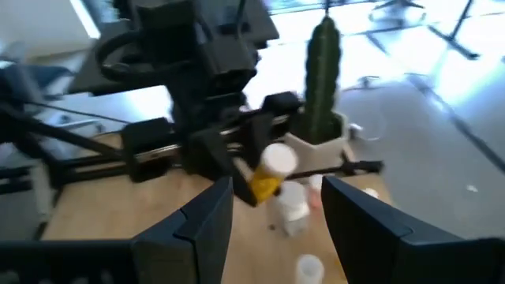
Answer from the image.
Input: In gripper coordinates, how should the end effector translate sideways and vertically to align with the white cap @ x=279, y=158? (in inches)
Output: right: 0.4 inches, then down: 1.5 inches
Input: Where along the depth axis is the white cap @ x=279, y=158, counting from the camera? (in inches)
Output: 9.1 inches
